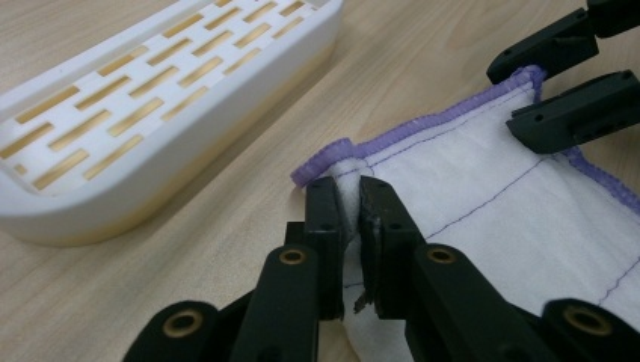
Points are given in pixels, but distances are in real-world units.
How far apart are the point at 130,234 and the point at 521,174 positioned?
0.137m

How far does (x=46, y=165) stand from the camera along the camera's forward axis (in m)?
0.105

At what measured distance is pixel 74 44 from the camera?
0.491 feet

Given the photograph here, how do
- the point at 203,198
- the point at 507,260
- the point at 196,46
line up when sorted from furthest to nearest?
the point at 196,46 → the point at 203,198 → the point at 507,260

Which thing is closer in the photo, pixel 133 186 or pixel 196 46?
pixel 133 186

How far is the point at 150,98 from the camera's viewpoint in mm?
124

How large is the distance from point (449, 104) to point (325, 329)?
0.120 metres

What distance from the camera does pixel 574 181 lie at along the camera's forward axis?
119 mm

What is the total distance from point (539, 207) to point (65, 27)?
8.46 inches

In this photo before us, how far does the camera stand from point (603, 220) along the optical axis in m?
0.108

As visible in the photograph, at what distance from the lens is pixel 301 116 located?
143 millimetres

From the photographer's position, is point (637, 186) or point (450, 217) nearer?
point (450, 217)

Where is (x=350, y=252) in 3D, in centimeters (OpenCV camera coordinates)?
(0.9, 2.0, 9.2)

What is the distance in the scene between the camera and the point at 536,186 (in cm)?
11.3

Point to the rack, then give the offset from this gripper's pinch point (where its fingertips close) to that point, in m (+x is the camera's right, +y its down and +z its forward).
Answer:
(151, 106), offset (-0.072, -0.035, 0.008)

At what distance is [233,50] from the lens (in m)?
0.141

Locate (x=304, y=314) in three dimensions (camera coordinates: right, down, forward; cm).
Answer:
(-0.3, 2.2, 5.4)
